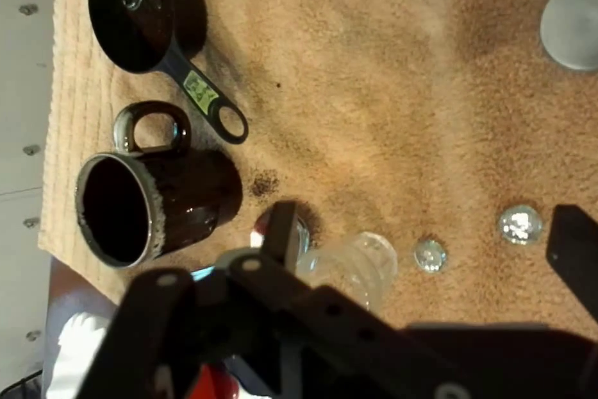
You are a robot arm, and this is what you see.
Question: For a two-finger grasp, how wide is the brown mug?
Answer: Best guess: 3.7 inches.

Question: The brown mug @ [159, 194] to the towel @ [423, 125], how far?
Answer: Estimated: 6.4 inches.

